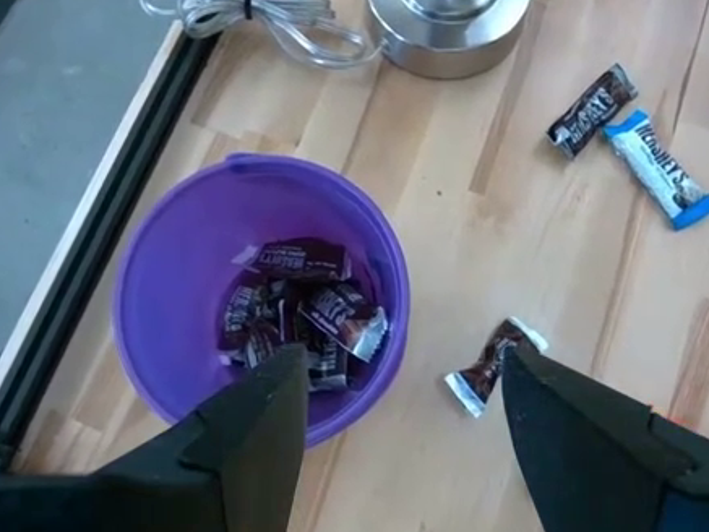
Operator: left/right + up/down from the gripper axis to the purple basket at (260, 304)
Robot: left by 7.7 centimetres; down by 8.1 centimetres
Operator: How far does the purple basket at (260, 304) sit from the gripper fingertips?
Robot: 25.1 centimetres
